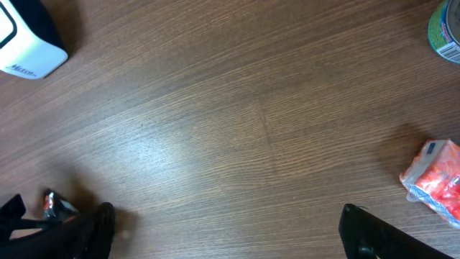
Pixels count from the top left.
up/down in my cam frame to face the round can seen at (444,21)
Up, in its own frame.
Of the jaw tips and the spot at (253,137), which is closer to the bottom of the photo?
The jaw tips are nearer the bottom of the photo than the spot at (253,137).
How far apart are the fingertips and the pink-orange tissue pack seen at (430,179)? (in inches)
8.2 in away.
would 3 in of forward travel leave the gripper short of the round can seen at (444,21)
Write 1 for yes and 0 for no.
1
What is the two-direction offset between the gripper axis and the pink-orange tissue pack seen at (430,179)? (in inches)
It's 7.0 in to the right and 2.1 in down in the gripper's frame.
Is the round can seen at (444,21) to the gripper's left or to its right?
Easy: right.
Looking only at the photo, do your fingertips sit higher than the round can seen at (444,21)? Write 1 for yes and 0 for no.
0.
